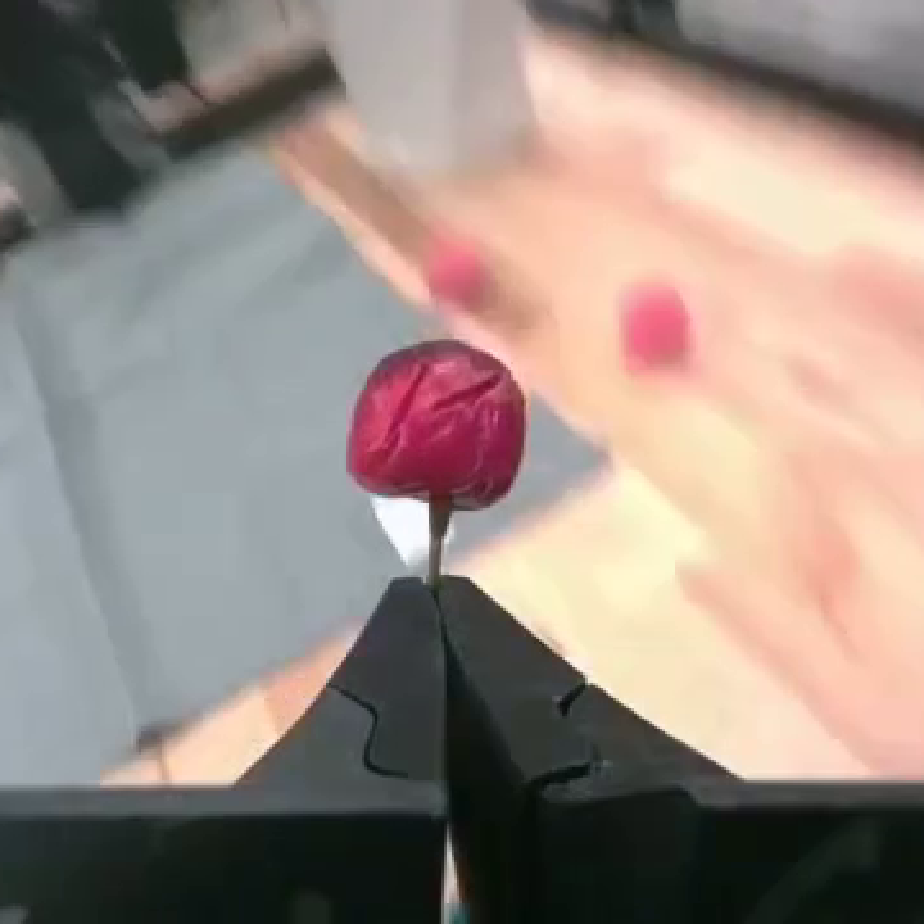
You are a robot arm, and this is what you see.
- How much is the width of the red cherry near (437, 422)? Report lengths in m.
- 0.024 meters
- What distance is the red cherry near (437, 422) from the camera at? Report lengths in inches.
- 4.4 inches
